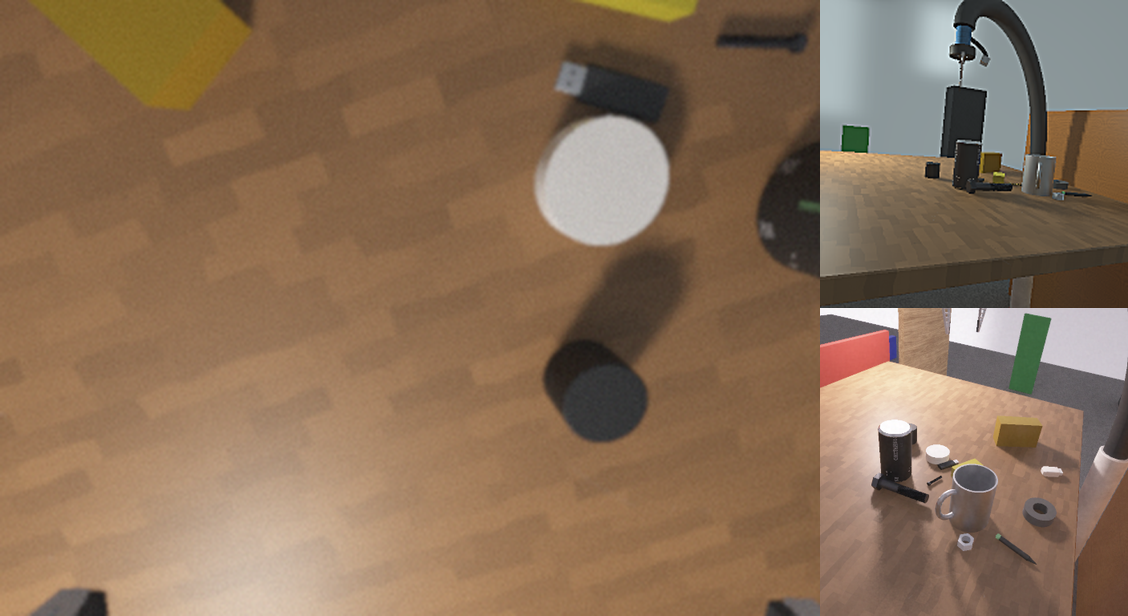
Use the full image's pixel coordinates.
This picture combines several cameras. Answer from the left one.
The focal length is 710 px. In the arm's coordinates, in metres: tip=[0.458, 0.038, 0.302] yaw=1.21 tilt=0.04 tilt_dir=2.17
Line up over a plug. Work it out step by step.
Plug: at (613, 91)
Going straight down, the gripper lands at: (384, 266)
Offset right in the picture ≈ 0.106 m
Offset up in the picture ≈ 0.086 m
Picture right, in the arm's axes = (cos(yaw), sin(yaw)) = (cos(1.21), sin(1.21)) = (0.353, 0.936)
Picture up, in the arm's axes = (-sin(yaw), cos(yaw)) = (-0.936, 0.353)
Move = offset right * picture right + offset up * picture up = 0.106 * (0.353, 0.936) + 0.086 * (-0.936, 0.353) = (-0.043, 0.130) m
Target = tip + move = (0.458, 0.038) + (-0.043, 0.130) = (0.415, 0.168) m
Length of the move = sqrt((-0.043)^2 + 0.130^2) = 0.137 m
Lined up to begin with (within 0.02 m)? 0.137 >= 0.02, so no
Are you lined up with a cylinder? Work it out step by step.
Cylinder: at (602, 178)
Going straight down, the gripper lands at: (384, 266)
Offset right in the picture ≈ 0.102 m
Offset up in the picture ≈ 0.047 m
Picture right, in the arm's axes = (cos(yaw), sin(yaw)) = (cos(1.21), sin(1.21)) = (0.353, 0.936)
Picture up, in the arm's axes = (-sin(yaw), cos(yaw)) = (-0.936, 0.353)
Move = offset right * picture right + offset up * picture up = 0.102 * (0.353, 0.936) + 0.047 * (-0.936, 0.353) = (-0.008, 0.112) m
Target = tip + move = (0.458, 0.038) + (-0.008, 0.112) = (0.450, 0.150) m
Length of the move = sqrt((-0.008)^2 + 0.112^2) = 0.112 m
Lined up (within 0.02 m)? 0.112 >= 0.02, so no
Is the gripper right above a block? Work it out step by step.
Block: at (130, 15)
Going straight down, the gripper lands at: (384, 266)
Offset right in the picture ≈ -0.098 m
Offset up in the picture ≈ 0.105 m
Picture right, in the arm's axes = (cos(yaw), sin(yaw)) = (cos(1.21), sin(1.21)) = (0.353, 0.936)
Picture up, in the arm's axes = (-sin(yaw), cos(yaw)) = (-0.936, 0.353)
Move = offset right * picture right + offset up * picture up = -0.098 * (0.353, 0.936) + 0.105 * (-0.936, 0.353) = (-0.133, -0.055) m
Target = tip + move = (0.458, 0.038) + (-0.133, -0.055) = (0.325, -0.017) m
Length of the move = sqrt((-0.133)^2 + (-0.055)^2) = 0.144 m
Lined up (within 0.02 m)? 0.144 >= 0.02, so no
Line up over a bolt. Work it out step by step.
Bolt: at (763, 43)
Going straight down, the gripper lands at: (384, 266)
Offset right in the picture ≈ 0.175 m
Offset up in the picture ≈ 0.109 m
Picture right, in the arm's axes = (cos(yaw), sin(yaw)) = (cos(1.21), sin(1.21)) = (0.353, 0.936)
Picture up, in the arm's axes = (-sin(yaw), cos(yaw)) = (-0.936, 0.353)
Move = offset right * picture right + offset up * picture up = 0.175 * (0.353, 0.936) + 0.109 * (-0.936, 0.353) = (-0.040, 0.202) m
Target = tip + move = (0.458, 0.038) + (-0.040, 0.202) = (0.418, 0.240) m
Length of the move = sqrt((-0.040)^2 + 0.202^2) = 0.206 m
Lined up to begin with (within 0.02 m)? 0.206 >= 0.02, so no
